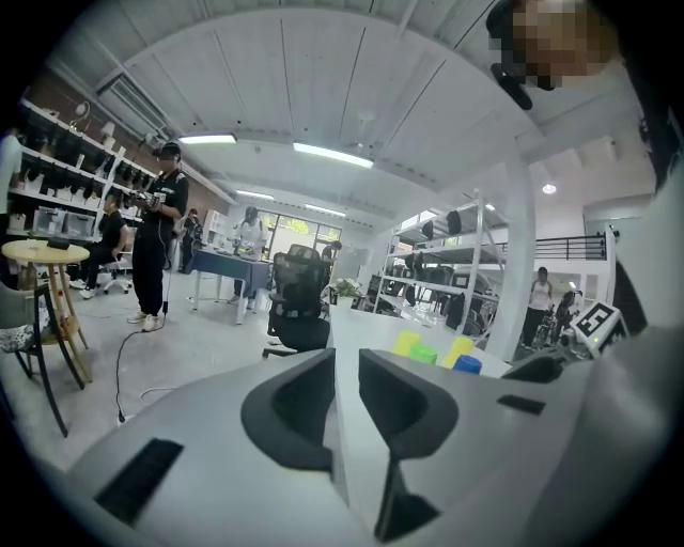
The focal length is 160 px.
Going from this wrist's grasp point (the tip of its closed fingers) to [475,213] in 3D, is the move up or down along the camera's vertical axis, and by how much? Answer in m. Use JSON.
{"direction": "up", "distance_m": 0.670}

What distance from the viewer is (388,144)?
1.974 meters

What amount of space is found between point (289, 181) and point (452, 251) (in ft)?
12.934

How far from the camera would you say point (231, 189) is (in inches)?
158.83

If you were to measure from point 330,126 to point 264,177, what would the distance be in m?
2.634

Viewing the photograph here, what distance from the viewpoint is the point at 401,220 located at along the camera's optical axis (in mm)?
4085

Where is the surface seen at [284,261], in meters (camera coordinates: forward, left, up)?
(1.357, 0.518, 0.098)

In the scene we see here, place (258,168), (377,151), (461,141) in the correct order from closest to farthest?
1. (461,141)
2. (377,151)
3. (258,168)

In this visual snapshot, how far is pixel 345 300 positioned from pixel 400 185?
10.322 feet

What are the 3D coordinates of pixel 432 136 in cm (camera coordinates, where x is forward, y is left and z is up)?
(158.0, -114.5, 178.0)

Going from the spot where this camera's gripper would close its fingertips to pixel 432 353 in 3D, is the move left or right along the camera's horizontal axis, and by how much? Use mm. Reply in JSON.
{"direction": "right", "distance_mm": 142}

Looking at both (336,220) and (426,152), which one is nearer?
(426,152)

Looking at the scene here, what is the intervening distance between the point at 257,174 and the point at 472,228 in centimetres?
466.0

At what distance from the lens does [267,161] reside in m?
2.891

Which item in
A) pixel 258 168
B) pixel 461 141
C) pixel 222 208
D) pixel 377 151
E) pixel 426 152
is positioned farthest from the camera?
pixel 222 208

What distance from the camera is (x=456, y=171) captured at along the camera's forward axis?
2038 millimetres

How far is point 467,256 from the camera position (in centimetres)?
155.3

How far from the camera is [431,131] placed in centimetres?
151.9

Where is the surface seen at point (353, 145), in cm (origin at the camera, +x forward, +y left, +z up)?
(178.5, -11.5, 164.8)

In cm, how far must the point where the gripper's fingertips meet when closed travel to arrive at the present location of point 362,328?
45.8

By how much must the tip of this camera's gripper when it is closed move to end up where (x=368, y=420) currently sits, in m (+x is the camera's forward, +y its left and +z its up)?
(0.056, -0.023, -0.140)

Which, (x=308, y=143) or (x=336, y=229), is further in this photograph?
(x=336, y=229)

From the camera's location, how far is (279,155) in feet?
8.677

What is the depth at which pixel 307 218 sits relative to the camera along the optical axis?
182.51 inches

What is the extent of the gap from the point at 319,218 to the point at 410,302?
373.6 centimetres

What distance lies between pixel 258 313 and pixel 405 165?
3378 mm
